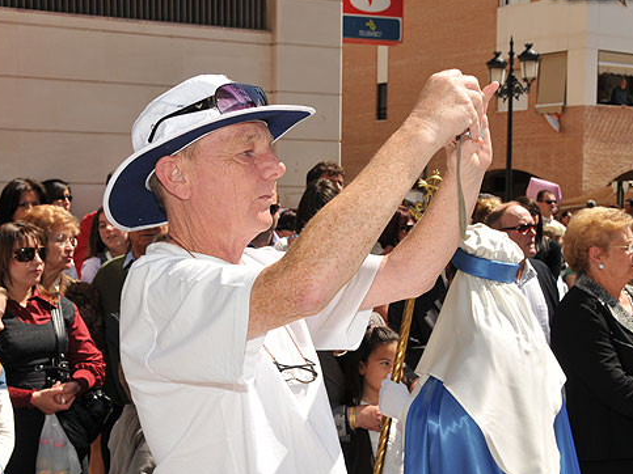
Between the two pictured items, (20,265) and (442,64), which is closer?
(20,265)

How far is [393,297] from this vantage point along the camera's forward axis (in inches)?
83.5

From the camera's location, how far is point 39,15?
8.78 metres

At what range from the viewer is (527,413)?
3471 mm

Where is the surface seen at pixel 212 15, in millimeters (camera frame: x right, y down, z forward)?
(-1165, -2499, 9690)

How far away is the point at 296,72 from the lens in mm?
9779

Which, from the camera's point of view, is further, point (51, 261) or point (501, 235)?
point (51, 261)

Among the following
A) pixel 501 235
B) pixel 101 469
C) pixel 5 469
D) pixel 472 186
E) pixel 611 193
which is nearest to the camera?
pixel 472 186

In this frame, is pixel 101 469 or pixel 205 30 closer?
pixel 101 469

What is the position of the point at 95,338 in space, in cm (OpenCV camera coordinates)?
(-136, 62, 527)

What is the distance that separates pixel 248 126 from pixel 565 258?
10.9ft

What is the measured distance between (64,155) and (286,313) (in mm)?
7897

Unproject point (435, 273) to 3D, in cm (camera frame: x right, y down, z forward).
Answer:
(29, 9, 209)

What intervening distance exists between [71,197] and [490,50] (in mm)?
21366

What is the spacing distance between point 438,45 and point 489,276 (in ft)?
89.0

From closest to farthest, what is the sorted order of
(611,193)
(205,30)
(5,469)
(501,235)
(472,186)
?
(472,186)
(501,235)
(5,469)
(205,30)
(611,193)

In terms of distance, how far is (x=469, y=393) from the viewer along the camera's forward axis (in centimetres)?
347

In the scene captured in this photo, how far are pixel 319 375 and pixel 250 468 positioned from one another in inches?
13.0

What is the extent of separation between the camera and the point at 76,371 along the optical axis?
4754mm

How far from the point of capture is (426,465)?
3.46m

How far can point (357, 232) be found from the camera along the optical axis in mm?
1576

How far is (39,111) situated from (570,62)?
1985 cm

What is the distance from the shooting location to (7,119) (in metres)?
8.71
